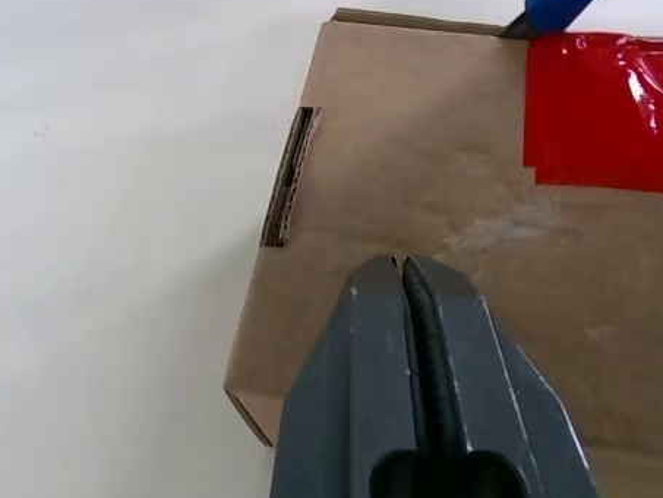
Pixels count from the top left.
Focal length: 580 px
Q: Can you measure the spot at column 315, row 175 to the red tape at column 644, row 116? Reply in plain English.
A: 0.069 metres or so.
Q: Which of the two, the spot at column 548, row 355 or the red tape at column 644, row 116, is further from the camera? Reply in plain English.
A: The red tape at column 644, row 116 is the more distant one.
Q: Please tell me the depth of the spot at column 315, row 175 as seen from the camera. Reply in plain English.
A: The spot at column 315, row 175 sits about 0.117 metres away.
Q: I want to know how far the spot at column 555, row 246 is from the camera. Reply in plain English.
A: 0.102 metres from the camera.
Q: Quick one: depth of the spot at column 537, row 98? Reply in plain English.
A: Looks like 0.119 metres.
